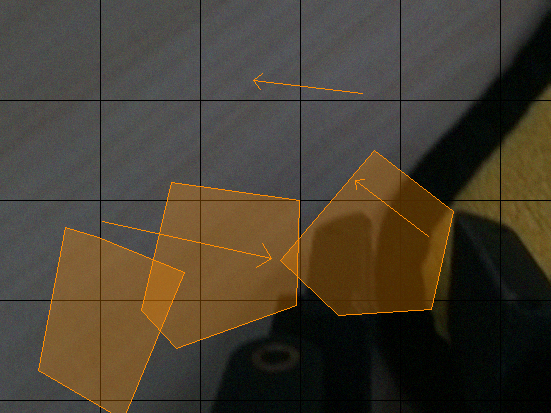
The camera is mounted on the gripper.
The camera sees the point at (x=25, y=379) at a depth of 0.112 m.
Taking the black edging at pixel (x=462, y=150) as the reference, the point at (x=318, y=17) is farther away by 0.030 m.
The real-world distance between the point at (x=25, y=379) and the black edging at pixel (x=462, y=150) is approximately 0.092 m.
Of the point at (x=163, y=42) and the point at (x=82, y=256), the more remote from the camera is the point at (x=163, y=42).
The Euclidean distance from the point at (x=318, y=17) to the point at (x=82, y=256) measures 0.077 m.
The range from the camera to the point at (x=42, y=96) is 0.139 m.
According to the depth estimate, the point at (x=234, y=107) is 0.134 m from the camera.
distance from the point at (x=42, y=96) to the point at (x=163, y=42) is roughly 0.030 m
